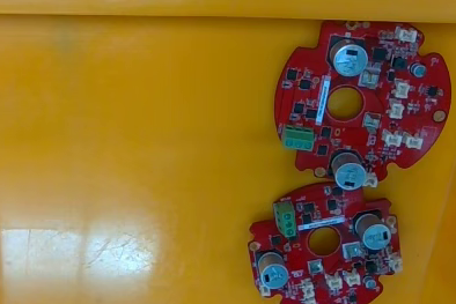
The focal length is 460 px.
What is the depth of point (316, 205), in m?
0.268
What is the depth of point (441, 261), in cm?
28.1
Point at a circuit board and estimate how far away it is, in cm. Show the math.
Pixel: (282, 254)
Opposite edges: (250, 258), (398, 240)
Size in the image = sqrt((398 - 250)^2 + (258 - 240)^2) = 149 px
Actual size ≈ 9.1 cm
Distance = focal length * actual size / size in the image = 460 * 9.1 / 149 = 28.1 cm
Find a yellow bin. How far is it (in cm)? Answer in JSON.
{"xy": [116, 2], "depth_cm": 16.5}
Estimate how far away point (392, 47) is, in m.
0.233
